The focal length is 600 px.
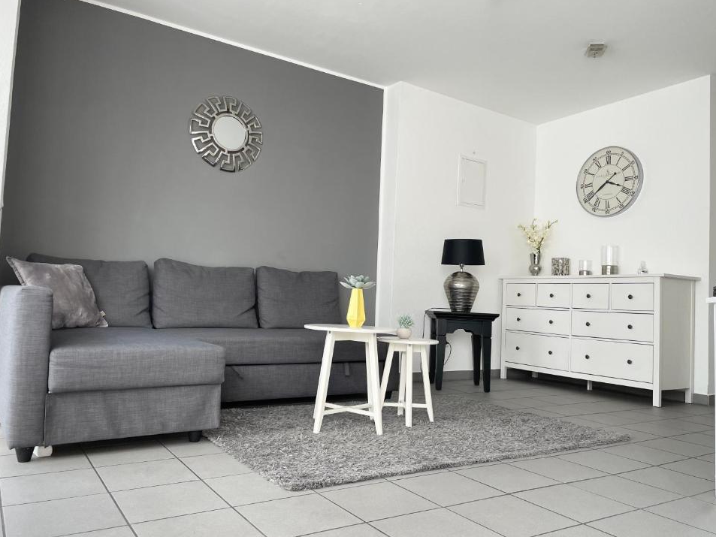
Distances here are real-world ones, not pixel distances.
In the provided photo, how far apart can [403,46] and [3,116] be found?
2.65m

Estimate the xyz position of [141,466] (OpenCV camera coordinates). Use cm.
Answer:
(-86, 78, 239)

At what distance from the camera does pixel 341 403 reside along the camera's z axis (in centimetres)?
395

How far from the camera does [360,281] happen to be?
3.35 meters

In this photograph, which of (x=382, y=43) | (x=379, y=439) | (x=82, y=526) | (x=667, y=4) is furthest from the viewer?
(x=382, y=43)

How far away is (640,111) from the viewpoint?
16.7ft

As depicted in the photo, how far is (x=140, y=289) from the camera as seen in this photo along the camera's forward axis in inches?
148

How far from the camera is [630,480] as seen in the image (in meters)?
2.48

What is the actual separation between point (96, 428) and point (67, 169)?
197 centimetres

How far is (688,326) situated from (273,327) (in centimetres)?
315

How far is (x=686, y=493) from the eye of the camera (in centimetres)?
233

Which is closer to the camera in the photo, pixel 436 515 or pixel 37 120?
pixel 436 515

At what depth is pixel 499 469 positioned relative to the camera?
255 cm

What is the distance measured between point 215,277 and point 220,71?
152cm

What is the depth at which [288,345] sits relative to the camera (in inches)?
144

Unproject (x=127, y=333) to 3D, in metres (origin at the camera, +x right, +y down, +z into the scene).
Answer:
(-1.19, 0.33, 3.09)

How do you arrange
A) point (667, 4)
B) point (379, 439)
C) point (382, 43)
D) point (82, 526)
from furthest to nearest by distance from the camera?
point (382, 43)
point (667, 4)
point (379, 439)
point (82, 526)

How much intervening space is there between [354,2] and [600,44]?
1.76 metres

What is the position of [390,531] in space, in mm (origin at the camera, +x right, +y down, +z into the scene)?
(97, 792, 1817)

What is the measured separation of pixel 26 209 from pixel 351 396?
2400 mm

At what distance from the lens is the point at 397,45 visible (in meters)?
4.33

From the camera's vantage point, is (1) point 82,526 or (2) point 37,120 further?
(2) point 37,120

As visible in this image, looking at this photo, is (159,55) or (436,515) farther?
(159,55)
